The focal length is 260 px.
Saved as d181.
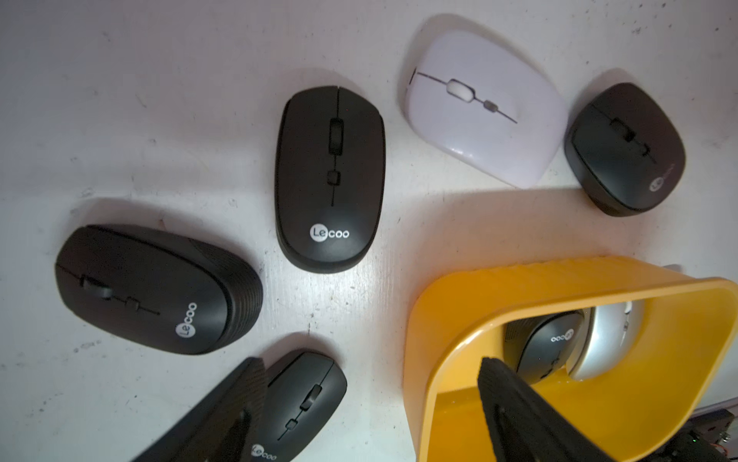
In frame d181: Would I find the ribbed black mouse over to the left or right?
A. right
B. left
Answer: B
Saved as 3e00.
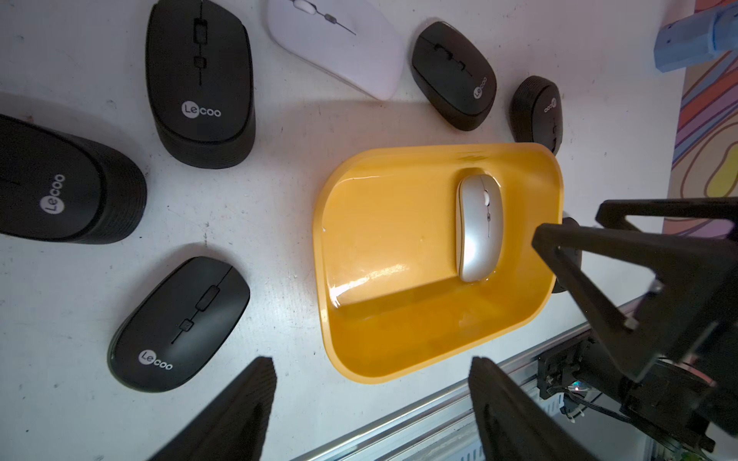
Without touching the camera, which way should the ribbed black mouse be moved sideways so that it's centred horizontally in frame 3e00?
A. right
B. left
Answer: A
